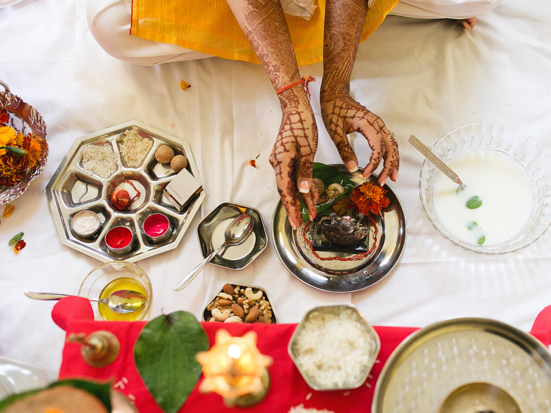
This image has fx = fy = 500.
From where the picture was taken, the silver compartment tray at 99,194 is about 76.5 cm away.
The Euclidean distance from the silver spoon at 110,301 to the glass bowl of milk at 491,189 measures 57.6 cm.
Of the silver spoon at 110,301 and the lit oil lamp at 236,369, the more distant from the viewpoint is the silver spoon.
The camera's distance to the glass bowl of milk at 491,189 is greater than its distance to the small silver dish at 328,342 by 20.7 cm.
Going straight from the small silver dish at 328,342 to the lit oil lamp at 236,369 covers 10.6 cm.
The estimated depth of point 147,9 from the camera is 70.9 cm.
